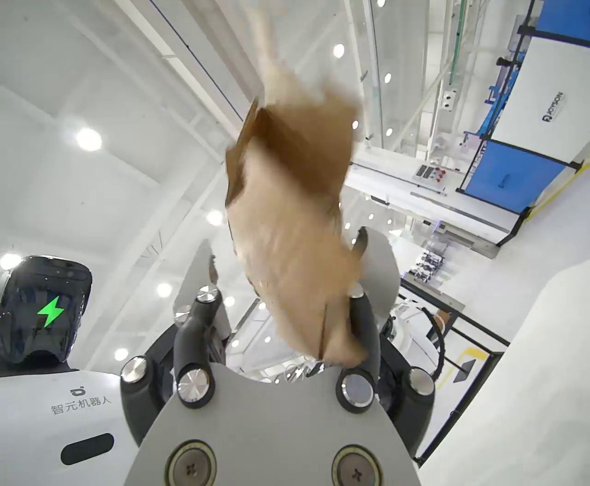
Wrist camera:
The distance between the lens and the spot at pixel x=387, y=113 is 461.6 cm.
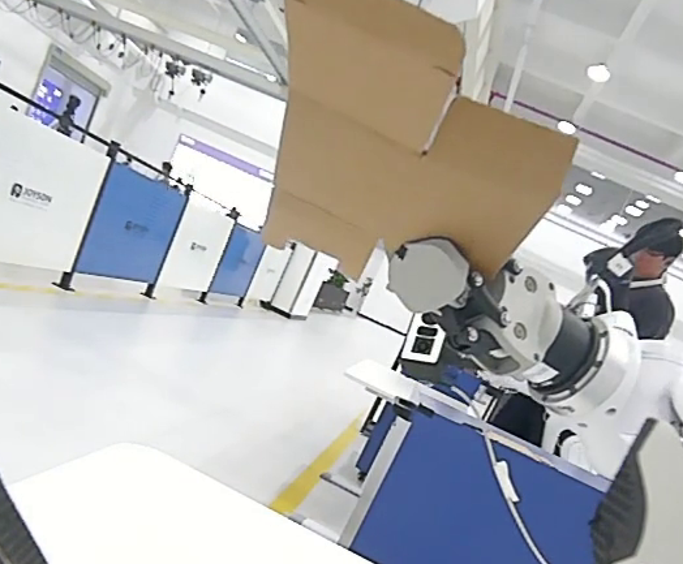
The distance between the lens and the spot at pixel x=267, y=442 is 322.9 cm.
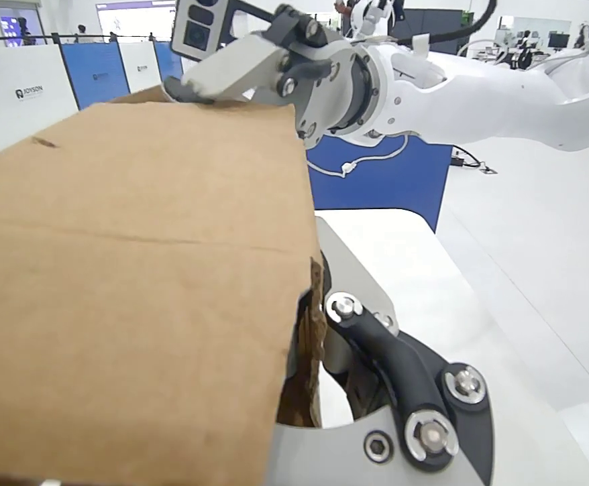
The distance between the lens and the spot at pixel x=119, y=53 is 415.6 cm.
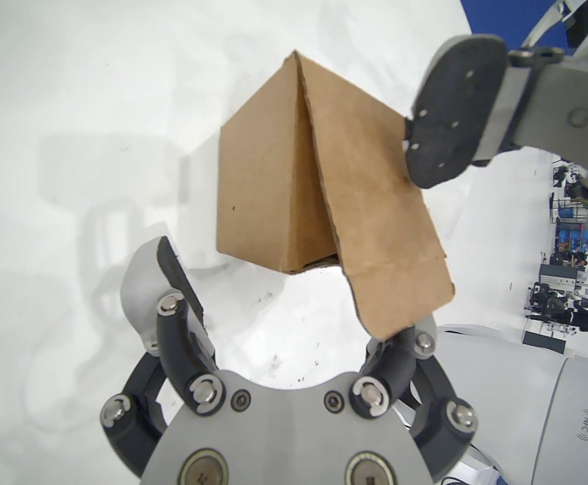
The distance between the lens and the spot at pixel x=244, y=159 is 10.5 cm.
